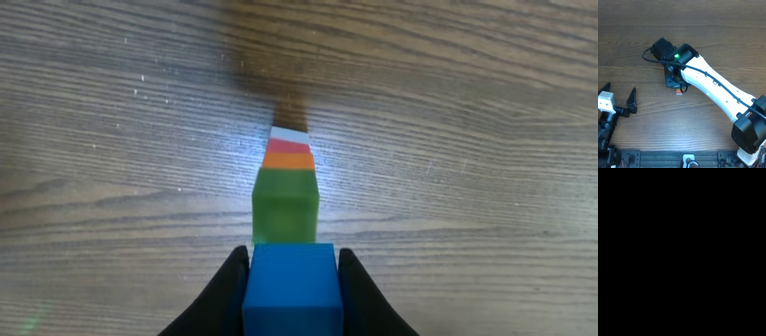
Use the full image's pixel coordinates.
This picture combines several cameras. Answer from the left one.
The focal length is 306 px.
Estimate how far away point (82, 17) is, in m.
0.182
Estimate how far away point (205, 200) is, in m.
0.230
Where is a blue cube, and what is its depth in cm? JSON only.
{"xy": [291, 294], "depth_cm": 7.5}
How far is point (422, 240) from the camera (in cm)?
24.9
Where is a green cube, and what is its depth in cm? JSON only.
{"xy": [285, 207], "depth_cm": 12.2}
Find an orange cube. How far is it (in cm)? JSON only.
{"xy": [288, 161], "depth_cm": 14.5}
